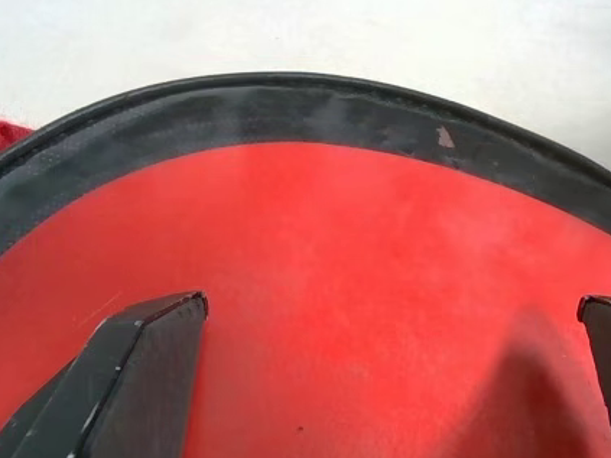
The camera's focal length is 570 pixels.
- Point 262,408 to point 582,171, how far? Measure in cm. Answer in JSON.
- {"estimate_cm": 10.0}
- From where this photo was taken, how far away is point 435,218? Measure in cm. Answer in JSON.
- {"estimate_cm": 13.1}
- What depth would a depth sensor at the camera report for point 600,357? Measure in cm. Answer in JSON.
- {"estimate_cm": 9.7}
